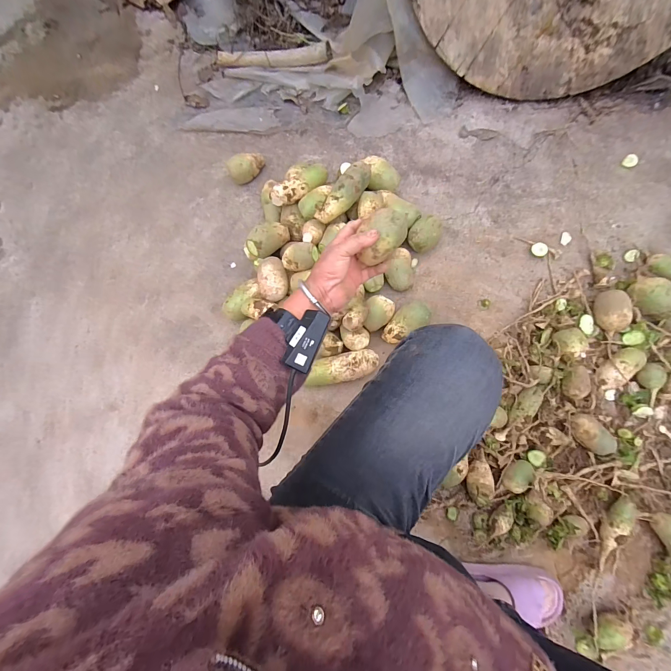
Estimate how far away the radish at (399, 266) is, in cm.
78.0
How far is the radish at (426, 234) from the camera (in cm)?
78.7
